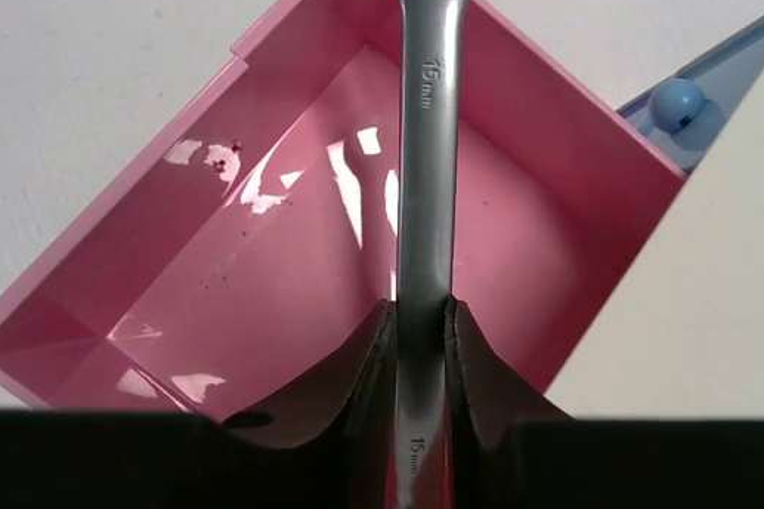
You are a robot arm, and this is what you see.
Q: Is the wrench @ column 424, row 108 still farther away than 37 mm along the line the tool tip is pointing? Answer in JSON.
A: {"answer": false}
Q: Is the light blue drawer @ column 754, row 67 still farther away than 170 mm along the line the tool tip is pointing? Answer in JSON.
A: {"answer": false}
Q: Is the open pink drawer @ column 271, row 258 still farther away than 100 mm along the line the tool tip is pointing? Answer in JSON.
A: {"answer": false}
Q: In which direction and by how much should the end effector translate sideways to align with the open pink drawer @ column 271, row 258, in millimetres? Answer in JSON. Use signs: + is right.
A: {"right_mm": -57}
